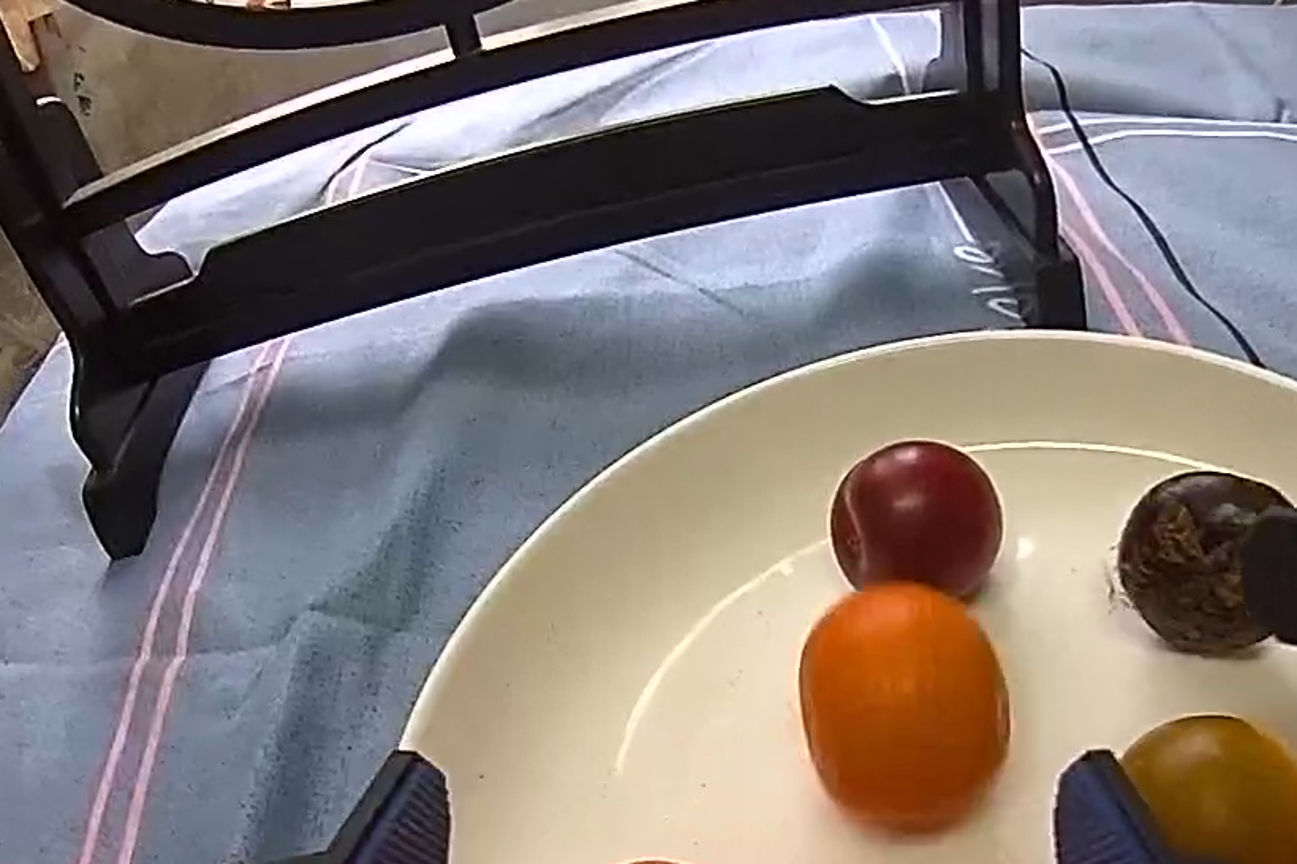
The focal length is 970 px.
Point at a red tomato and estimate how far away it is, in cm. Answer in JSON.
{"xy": [916, 510], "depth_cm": 20.3}
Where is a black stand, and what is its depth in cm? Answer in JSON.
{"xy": [143, 323], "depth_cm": 32.1}
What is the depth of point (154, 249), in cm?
44.8
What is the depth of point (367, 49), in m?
0.891
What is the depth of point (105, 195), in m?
0.278
